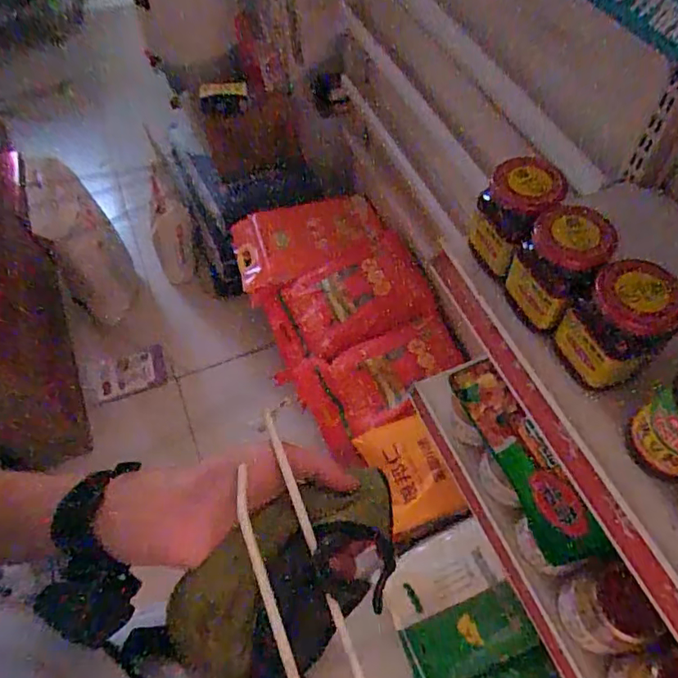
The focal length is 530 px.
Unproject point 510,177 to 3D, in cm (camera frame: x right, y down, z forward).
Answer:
(15.9, -14.9, 48.2)

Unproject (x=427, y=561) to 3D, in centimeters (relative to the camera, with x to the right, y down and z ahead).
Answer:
(18.7, 46.2, 107.0)

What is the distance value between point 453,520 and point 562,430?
800mm

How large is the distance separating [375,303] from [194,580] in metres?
1.141

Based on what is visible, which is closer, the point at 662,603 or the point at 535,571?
the point at 662,603

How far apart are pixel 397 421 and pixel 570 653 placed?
73.3 centimetres

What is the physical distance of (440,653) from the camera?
39.61 inches

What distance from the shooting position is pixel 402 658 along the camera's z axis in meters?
1.026

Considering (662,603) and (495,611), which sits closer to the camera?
(662,603)

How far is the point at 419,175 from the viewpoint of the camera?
46.81 inches

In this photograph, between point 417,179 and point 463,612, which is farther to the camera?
point 417,179

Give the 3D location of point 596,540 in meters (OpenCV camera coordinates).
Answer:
(0.284, 0.221, 0.557)

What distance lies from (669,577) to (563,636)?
27.9 cm

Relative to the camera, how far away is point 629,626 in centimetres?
54.2

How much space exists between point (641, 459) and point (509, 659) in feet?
2.442

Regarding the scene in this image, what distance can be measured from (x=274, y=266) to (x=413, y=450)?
0.732 m

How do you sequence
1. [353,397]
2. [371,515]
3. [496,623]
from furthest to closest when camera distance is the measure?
[353,397] > [496,623] > [371,515]

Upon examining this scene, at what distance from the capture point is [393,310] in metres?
1.410

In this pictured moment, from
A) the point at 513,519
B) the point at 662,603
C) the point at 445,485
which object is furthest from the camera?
the point at 445,485

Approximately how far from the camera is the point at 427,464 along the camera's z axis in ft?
3.893

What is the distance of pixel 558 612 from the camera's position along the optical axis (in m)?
0.635

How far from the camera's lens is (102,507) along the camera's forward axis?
342 mm

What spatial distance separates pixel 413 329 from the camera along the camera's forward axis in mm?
1377
